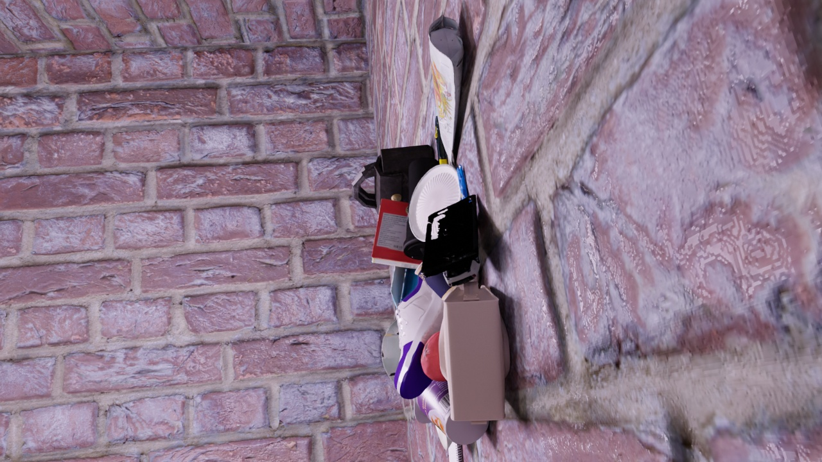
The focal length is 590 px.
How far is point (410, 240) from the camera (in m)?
1.204
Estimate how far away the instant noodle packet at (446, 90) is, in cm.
107.1
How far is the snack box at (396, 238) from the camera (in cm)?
130.6
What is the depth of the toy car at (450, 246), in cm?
93.2
